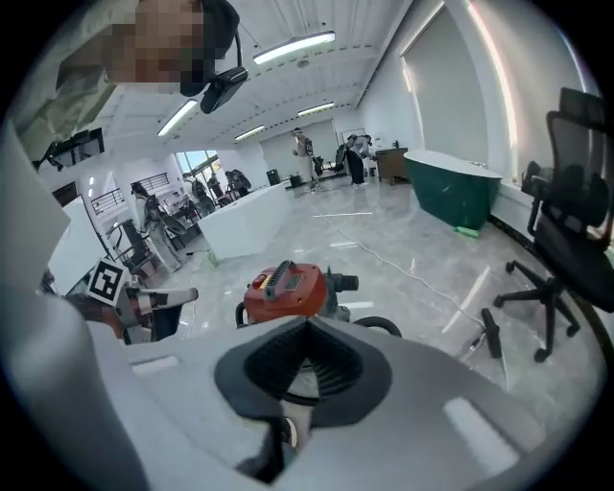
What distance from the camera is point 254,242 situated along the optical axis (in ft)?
5.02

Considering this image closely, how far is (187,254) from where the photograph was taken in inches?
95.40

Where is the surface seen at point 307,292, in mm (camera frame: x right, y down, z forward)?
(-6, 128, 364)

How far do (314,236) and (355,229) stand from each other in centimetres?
45.9

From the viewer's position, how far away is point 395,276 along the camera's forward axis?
2.698ft

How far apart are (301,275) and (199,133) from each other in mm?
5410

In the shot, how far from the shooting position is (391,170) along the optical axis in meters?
2.70

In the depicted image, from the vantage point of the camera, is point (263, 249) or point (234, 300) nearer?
point (234, 300)

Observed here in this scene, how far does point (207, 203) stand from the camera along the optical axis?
128.70 inches

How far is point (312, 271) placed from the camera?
17.06 inches

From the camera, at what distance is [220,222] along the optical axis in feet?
4.72

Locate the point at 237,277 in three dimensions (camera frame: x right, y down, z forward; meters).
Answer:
(-0.703, 0.336, 1.293)

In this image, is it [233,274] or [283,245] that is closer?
[233,274]

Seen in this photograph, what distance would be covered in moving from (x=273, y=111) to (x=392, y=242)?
5.53 m

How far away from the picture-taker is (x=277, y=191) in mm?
2239

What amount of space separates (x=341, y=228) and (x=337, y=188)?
101.82 inches

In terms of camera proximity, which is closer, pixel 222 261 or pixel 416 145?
pixel 222 261

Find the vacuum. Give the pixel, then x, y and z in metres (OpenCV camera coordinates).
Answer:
[285, 287], at (-0.070, 0.126, 0.397)
